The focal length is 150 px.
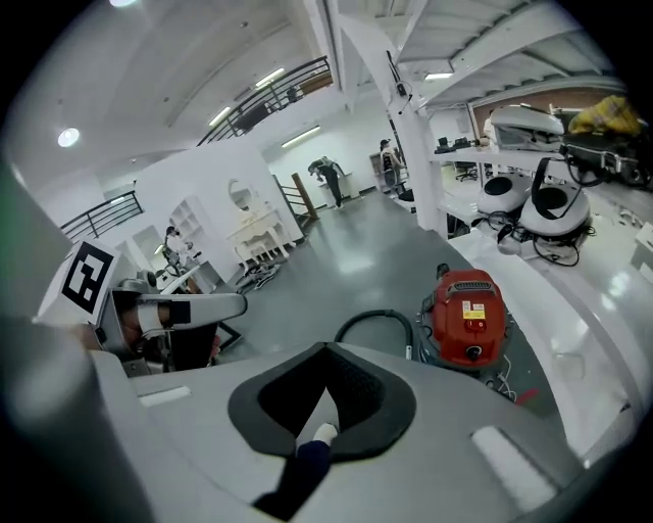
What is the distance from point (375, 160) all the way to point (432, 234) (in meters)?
3.835

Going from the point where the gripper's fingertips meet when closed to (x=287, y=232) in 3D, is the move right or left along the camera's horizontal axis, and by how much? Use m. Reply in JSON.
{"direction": "left", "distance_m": 0.681}

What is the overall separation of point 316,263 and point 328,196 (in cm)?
318.7

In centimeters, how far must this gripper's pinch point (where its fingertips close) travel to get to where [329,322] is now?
100.8

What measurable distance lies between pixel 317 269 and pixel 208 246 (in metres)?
2.496

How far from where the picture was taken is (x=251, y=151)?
6.631 ft

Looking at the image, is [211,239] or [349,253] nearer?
[349,253]

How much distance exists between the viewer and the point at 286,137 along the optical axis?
3676 mm

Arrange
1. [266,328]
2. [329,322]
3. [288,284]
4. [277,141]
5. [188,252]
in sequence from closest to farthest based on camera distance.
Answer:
1. [329,322]
2. [266,328]
3. [288,284]
4. [188,252]
5. [277,141]

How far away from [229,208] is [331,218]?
6.950 ft

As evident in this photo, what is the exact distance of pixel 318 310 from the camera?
1.194 m

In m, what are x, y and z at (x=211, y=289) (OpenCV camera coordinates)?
(-2.430, 0.519, 2.817)

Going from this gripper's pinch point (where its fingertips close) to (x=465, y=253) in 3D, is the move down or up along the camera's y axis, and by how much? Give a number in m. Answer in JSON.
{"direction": "up", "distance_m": 0.152}

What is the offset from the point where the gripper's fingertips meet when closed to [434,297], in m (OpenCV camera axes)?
(0.351, 0.051, 0.323)

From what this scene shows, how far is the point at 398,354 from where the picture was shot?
67.6cm

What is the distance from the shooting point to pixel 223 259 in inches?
111.98

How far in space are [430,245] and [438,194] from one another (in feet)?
1.589

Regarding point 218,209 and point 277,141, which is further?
point 277,141

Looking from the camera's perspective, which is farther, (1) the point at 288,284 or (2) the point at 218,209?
(2) the point at 218,209

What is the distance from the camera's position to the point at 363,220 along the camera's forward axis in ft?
8.092

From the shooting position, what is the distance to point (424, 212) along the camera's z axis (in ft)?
4.414

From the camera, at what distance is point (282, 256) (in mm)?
2566

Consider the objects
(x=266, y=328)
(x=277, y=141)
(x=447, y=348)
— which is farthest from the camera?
(x=277, y=141)

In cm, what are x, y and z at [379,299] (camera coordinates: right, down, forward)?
(36.6, 24.1, 102.6)

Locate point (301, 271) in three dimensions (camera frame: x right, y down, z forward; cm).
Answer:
(-30.4, 7.5, 186.7)

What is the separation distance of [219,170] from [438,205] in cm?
322.7

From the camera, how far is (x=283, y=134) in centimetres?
336.0
